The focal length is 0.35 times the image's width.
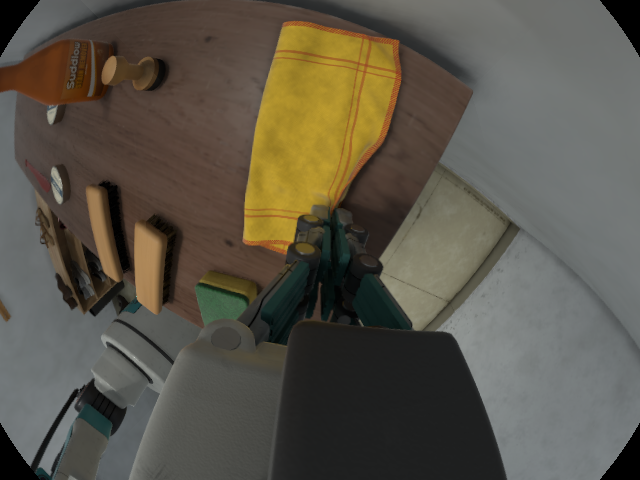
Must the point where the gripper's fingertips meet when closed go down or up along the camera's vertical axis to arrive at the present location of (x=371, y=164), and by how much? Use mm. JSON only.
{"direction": "up", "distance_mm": 66}

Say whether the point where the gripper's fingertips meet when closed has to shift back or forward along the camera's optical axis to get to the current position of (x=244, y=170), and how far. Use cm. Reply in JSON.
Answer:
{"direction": "forward", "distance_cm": 3.1}

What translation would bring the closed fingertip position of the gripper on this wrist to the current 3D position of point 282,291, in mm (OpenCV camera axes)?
(-16, 11, -79)

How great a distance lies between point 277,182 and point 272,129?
0.044 metres

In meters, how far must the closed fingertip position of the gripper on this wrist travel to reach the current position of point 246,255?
0.107

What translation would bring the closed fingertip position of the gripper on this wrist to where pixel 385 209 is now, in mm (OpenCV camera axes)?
(53, -32, 33)

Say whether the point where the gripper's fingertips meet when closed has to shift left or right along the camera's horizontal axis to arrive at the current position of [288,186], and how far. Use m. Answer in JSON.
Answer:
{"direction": "left", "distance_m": 0.029}

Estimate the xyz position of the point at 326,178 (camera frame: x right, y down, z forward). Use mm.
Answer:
(5, -49, 171)

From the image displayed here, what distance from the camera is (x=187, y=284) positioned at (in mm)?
255

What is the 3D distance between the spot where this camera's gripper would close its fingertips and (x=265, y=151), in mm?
89

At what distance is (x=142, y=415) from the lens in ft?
6.819

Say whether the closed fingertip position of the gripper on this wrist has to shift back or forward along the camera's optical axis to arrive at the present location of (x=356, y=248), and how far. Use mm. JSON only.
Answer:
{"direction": "back", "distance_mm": 40}

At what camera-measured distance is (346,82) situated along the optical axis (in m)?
0.136

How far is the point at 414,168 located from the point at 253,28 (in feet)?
0.604

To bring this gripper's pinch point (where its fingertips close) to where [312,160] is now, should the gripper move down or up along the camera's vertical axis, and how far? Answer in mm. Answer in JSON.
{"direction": "up", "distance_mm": 68}

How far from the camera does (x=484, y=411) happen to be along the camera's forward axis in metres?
0.020

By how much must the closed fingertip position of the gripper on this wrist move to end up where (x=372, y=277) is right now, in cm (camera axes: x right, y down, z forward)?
(1.8, 1.0, -6.1)

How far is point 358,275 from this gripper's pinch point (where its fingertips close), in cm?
5.8

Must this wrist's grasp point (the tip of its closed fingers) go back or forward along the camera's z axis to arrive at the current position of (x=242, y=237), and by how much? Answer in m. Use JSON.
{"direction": "forward", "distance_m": 0.062}

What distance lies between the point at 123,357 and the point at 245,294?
52.6cm
